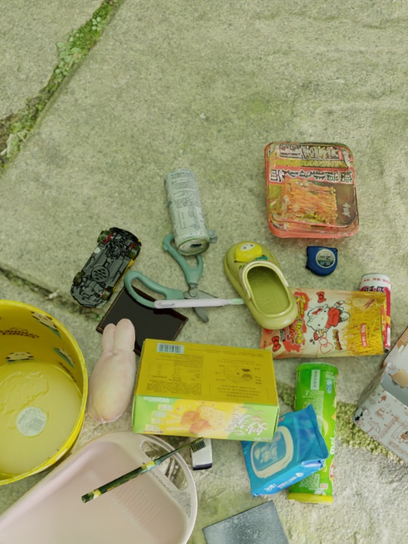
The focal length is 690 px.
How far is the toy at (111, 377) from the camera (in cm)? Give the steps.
Edge pixels: (124, 318), (104, 423)
Real size ≈ 16.5 cm
Size in pixels = sqrt((124 - 104)^2 + (423 - 318)^2) = 107 px
Distance = focal length * real size / size in pixels = 690 * 16.5 / 107 = 106.4 cm
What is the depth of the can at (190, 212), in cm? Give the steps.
Edge pixels: (172, 170), (199, 253)
Real size ≈ 15.1 cm
Size in pixels = sqrt((199 - 172)^2 + (253 - 170)^2) = 87 px
Distance = focal length * real size / size in pixels = 690 * 15.1 / 87 = 119.8 cm
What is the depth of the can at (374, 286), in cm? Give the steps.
Edge pixels: (385, 274), (385, 351)
Real size ≈ 13.3 cm
Size in pixels = 351 - 274 = 77 px
Distance = focal length * real size / size in pixels = 690 * 13.3 / 77 = 119.2 cm
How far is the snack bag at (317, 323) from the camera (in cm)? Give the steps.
Edge pixels: (262, 329), (389, 325)
Real size ≈ 21.0 cm
Size in pixels = sqrt((389 - 262)^2 + (329 - 325)^2) = 127 px
Distance = focal length * real size / size in pixels = 690 * 21.0 / 127 = 114.1 cm
